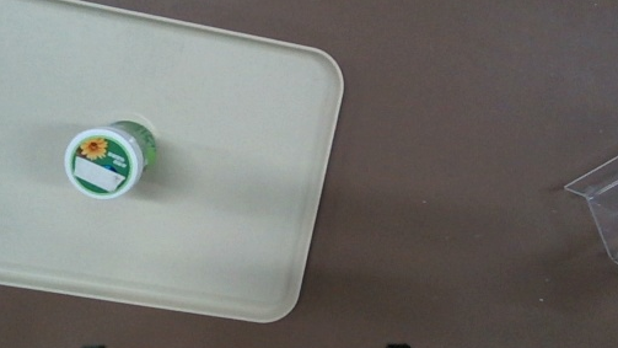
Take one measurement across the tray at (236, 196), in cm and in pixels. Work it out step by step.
True size ~ 27.3 cm
Edges: (67, 294), (125, 11)
Size in the image = sqrt((125 - 67)**2 + (294 - 11)**2) = 289 px
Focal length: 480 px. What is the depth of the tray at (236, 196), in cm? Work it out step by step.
Distance = focal length * true size / size in the image = 480 * 27.3 / 289 = 45.3 cm
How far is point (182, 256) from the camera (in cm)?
46.1
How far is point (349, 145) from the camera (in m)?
0.449
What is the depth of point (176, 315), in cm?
47.5
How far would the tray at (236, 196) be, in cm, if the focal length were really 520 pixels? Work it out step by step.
Distance = focal length * true size / size in the image = 520 * 27.3 / 289 = 49.1 cm
